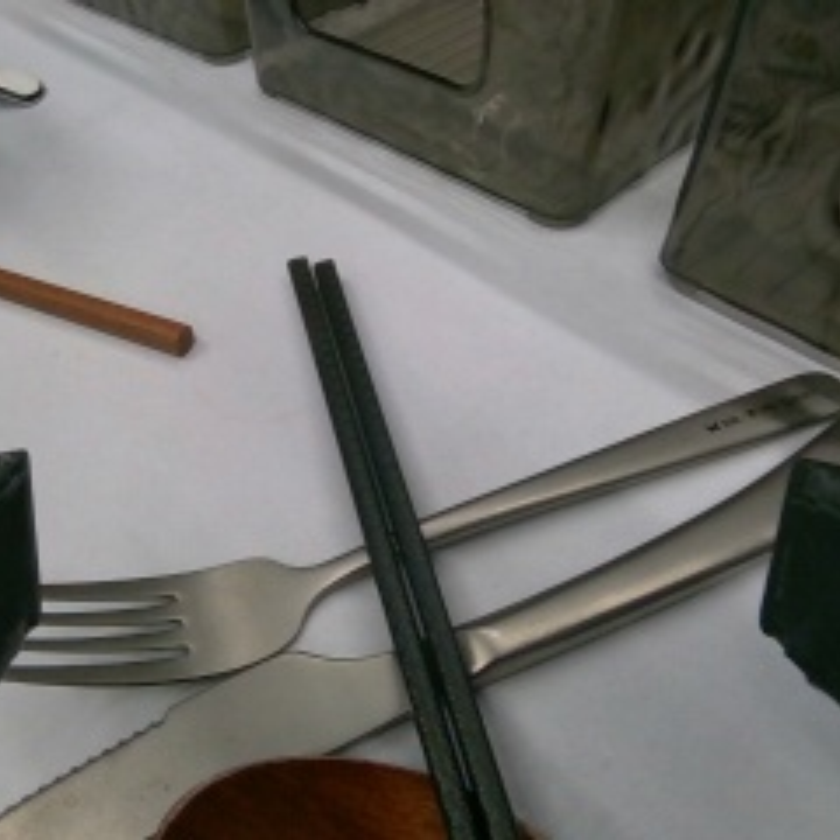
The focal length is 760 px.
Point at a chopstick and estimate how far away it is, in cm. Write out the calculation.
Pixel: (432, 666)
Edges: (372, 559), (426, 542)
Size in the image = √((426 − 372)² + (559 − 542)²) = 57 px
Real size ≈ 1.1 cm
Depth = focal length × real size ÷ size in the image = 760 × 1.1 ÷ 57 = 14.7 cm
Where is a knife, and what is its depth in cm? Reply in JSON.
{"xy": [267, 715], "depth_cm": 13.6}
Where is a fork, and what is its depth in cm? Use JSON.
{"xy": [190, 624], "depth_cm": 15.0}
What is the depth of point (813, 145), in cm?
15.6
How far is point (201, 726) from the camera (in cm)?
13.6
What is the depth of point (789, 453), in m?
0.164
